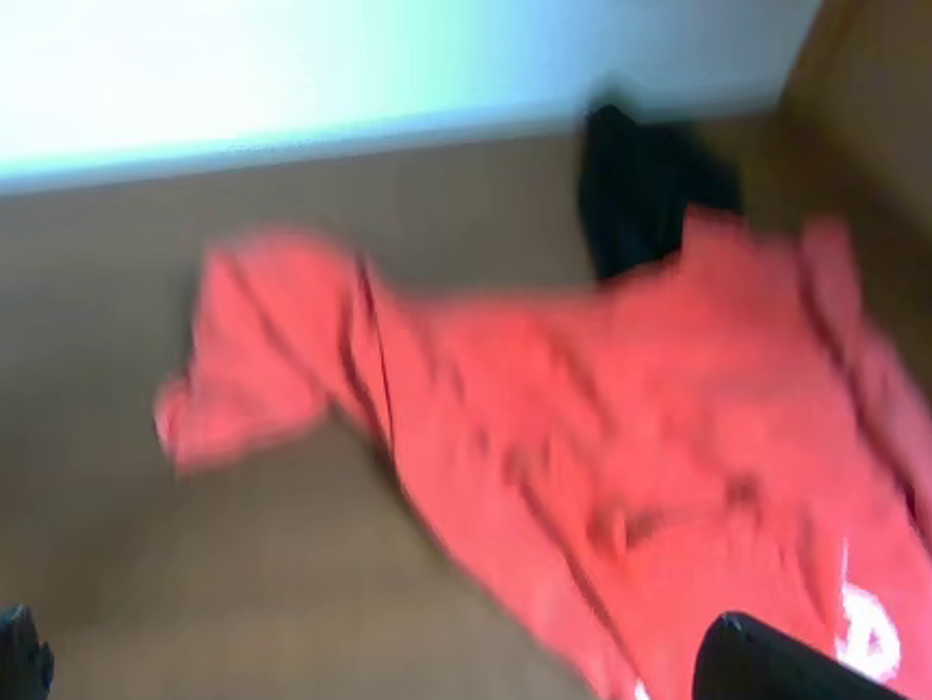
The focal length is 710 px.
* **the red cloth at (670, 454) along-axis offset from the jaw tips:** 31.9 centimetres.
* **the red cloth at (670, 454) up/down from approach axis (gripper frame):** Down by 15.3 centimetres.
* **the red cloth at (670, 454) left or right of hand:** Right.
